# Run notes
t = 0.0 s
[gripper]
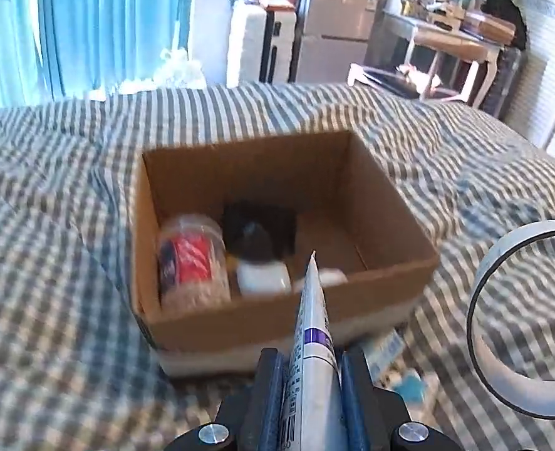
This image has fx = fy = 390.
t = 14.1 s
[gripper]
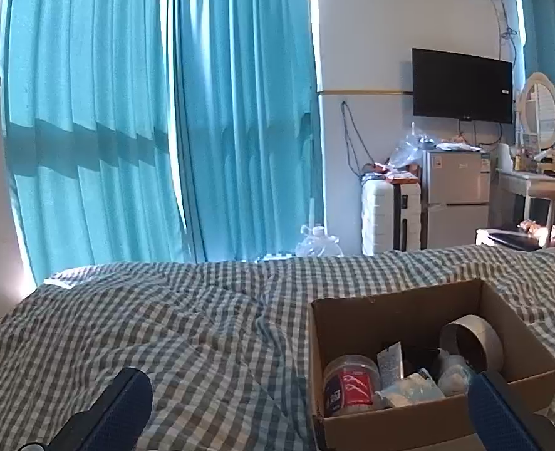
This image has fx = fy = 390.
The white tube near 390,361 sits 38.6 centimeters from the camera.
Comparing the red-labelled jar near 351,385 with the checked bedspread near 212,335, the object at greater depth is the checked bedspread.
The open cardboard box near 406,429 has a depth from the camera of 25.1 centimeters.
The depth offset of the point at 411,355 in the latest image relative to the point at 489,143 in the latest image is -187.2 centimeters.
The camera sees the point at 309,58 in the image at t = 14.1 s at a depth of 231.9 centimeters.
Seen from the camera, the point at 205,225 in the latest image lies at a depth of 252.6 centimeters.
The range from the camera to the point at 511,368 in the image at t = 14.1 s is 33.4 centimeters.
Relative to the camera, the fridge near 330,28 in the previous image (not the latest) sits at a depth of 186.3 centimeters.
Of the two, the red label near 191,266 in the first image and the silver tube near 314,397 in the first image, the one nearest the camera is the silver tube.
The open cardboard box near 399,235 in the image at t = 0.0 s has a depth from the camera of 32.4 centimeters.
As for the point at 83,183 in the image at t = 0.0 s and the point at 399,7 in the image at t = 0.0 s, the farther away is the point at 399,7 in the image at t = 0.0 s.
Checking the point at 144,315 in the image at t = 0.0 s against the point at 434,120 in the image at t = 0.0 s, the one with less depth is the point at 144,315 in the image at t = 0.0 s.
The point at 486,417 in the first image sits 23.4 centimeters from the camera.
